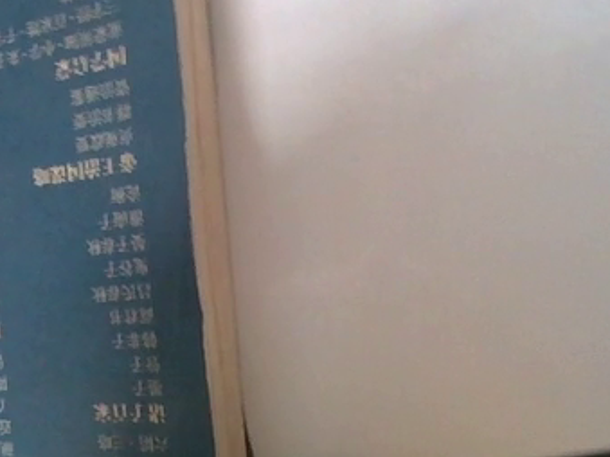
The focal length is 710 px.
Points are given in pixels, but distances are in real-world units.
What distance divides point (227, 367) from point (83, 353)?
0.02 m

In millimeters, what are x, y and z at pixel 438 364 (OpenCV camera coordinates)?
(16, 17, 90)

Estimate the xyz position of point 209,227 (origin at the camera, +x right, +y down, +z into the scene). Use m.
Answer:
(-0.013, 0.000, 0.094)

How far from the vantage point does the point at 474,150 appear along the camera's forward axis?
0.09 m

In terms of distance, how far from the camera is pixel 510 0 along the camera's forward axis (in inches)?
3.47

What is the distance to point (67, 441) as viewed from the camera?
95 mm

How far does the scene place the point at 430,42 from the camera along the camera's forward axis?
91 millimetres

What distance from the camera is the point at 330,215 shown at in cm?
9.4

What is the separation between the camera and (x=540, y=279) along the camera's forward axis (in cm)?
8.7

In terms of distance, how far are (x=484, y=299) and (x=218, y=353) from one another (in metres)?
0.03

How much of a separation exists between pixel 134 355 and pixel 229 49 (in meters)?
0.04

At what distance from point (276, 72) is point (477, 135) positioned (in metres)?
0.03

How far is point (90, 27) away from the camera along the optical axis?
0.311 feet

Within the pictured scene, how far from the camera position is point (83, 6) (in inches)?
3.74

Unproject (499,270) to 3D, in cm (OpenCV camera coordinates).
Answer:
(2.3, 0.5, 8.9)

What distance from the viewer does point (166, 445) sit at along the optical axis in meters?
0.09

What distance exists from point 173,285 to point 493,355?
0.134 ft
